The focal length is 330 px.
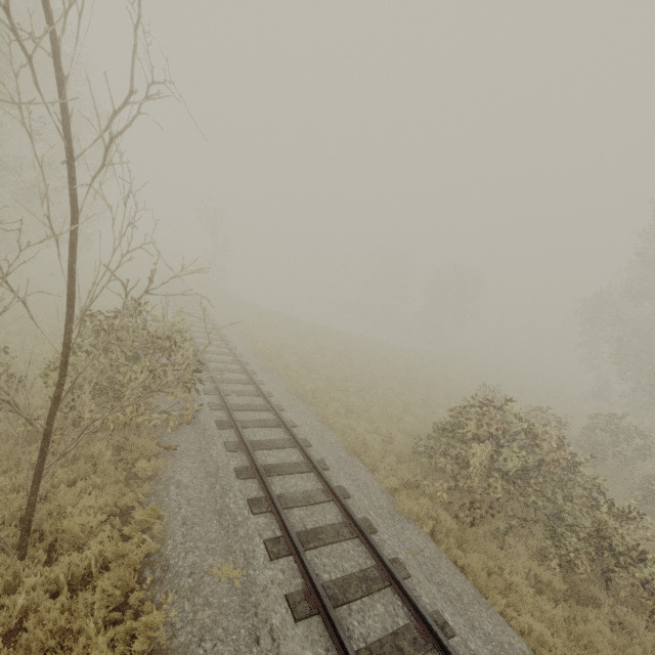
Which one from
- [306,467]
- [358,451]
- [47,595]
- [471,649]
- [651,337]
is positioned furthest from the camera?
[651,337]

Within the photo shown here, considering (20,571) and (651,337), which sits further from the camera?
(651,337)

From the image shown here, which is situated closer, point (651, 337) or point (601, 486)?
point (601, 486)

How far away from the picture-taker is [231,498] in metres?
6.83

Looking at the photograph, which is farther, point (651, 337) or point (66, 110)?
point (651, 337)

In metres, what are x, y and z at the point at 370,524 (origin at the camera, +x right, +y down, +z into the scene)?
(0.95, 4.31, 7.17)

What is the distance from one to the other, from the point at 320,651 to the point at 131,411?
5501mm

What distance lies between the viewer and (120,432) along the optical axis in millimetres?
8484

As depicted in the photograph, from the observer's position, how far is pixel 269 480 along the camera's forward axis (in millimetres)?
7672

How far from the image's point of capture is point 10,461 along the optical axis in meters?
6.51

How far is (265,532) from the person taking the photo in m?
6.23

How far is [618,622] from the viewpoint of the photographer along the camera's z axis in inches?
283

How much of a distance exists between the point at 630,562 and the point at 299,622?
7.38m

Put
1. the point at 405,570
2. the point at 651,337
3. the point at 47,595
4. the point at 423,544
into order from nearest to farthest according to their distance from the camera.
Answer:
the point at 47,595 < the point at 405,570 < the point at 423,544 < the point at 651,337

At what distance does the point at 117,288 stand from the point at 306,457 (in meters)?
20.0

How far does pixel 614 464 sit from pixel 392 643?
52.1 feet

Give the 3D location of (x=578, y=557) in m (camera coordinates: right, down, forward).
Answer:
(5.95, 5.44, 7.75)

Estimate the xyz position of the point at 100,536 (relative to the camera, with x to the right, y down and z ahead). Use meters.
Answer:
(-3.78, 3.49, 5.46)

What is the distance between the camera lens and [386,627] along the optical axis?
5160 millimetres

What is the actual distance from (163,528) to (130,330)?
4.44 m

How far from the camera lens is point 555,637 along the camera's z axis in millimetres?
6102

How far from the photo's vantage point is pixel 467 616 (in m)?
5.93
